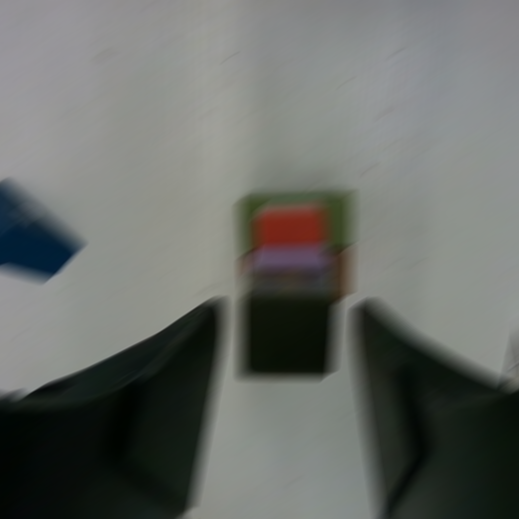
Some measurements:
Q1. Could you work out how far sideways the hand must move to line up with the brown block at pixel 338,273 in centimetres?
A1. 2.6 to the right

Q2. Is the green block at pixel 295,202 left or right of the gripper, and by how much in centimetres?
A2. 0.3 to the right

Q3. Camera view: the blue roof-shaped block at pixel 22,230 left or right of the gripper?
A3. left

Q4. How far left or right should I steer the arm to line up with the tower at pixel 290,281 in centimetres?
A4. 0.2 to the right

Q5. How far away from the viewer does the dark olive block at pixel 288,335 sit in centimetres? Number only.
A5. 14.1

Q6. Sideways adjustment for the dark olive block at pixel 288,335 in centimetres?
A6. 0.2 to the right

